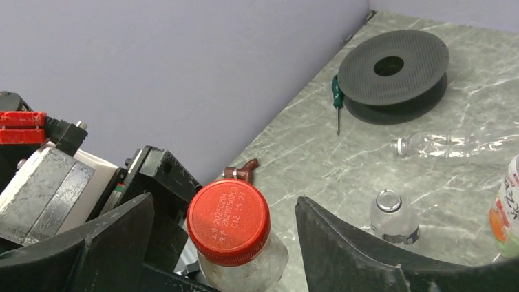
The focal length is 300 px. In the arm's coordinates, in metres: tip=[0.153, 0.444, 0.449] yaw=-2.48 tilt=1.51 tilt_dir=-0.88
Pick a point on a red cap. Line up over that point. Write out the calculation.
Red cap: pixel (228, 215)
Spot straight below the gripper: (223, 201)
Error right in the picture ≈ 0.005 m
Error up in the picture ≈ -0.010 m
Picture right, in the arm's axes = (cos(yaw), sin(yaw)) = (cos(-2.48), sin(-2.48)) = (-0.789, -0.614)
Picture up, in the arm's axes = (-sin(yaw), cos(yaw)) = (0.614, -0.789)
Move = error right × picture right + error up × picture up = 0.005 × (-0.789, -0.614) + (-0.010) × (0.614, -0.789) = (-0.010, 0.005) m
Goal = tip + move = (0.153, 0.444) + (-0.010, 0.005) = (0.143, 0.449) m
Length of the move = √((-0.010)² + 0.005²) = 0.011 m
Lined up to begin with (within 0.02 m)? 0.011 < 0.02, so yes
